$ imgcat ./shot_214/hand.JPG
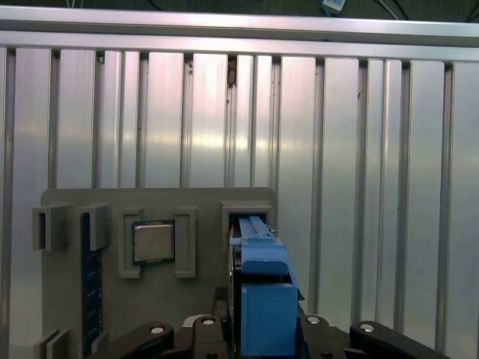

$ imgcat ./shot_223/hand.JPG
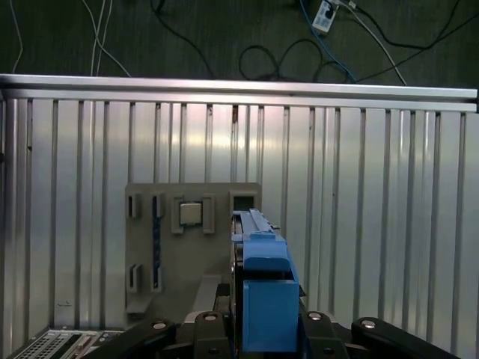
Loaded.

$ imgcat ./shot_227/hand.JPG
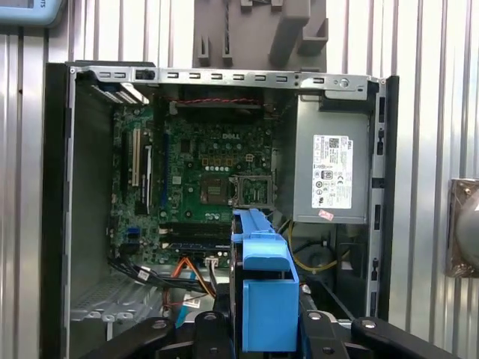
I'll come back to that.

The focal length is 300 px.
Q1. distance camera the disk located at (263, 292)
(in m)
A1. 0.107

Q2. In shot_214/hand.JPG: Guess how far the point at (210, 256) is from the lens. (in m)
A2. 0.260

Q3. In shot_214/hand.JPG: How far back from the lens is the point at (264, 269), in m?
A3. 0.116

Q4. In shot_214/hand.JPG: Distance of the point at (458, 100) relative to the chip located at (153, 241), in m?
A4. 0.304

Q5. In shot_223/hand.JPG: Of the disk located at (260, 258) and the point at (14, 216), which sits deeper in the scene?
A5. point at (14, 216)

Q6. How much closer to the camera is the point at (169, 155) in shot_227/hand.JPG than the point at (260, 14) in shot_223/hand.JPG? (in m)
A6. 0.840

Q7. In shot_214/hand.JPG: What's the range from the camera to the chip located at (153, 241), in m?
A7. 0.251

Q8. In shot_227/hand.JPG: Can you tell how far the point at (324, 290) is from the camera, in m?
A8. 0.420

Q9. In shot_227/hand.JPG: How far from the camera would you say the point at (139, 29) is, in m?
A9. 0.471

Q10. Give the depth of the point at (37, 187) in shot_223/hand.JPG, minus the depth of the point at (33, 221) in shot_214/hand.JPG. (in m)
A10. 0.223

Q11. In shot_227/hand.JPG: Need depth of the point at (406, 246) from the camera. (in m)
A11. 0.480

